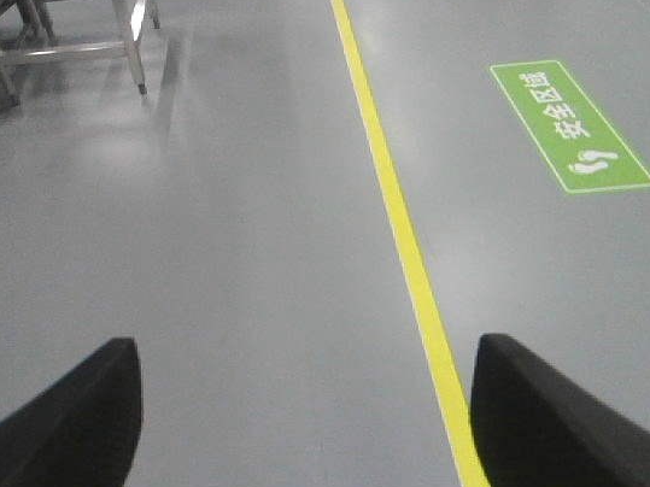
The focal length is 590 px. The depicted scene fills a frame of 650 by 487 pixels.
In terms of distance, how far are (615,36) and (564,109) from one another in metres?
0.619

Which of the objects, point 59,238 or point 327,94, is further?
point 327,94

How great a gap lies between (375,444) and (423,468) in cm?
9.9

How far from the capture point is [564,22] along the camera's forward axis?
2.474 m

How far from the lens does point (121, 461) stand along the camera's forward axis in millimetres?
109

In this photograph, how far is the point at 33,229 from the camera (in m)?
1.662

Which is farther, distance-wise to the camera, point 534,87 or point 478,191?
point 534,87

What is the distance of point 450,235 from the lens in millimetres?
1588

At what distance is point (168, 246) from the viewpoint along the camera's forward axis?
5.235ft

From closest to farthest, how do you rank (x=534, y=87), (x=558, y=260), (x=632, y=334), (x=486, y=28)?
1. (x=632, y=334)
2. (x=558, y=260)
3. (x=534, y=87)
4. (x=486, y=28)

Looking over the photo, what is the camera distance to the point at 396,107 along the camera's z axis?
80.80 inches

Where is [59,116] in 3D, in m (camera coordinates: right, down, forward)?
(-0.938, -0.450, 2.085)

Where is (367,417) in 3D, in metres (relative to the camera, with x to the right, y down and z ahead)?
(0.085, 0.352, 1.218)

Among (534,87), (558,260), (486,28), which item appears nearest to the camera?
(558,260)

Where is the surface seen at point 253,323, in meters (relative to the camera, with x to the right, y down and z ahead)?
(-0.167, 0.188, 1.398)

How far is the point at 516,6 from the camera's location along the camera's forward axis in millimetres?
2599

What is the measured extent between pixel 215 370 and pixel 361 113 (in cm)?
108.9

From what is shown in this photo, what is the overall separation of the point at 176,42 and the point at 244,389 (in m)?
1.727

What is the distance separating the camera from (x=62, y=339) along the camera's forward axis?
54.49 inches

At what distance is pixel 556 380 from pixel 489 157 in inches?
71.51

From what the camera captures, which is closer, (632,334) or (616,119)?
(632,334)

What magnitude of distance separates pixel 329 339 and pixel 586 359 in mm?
552

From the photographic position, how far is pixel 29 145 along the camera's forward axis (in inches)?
77.29
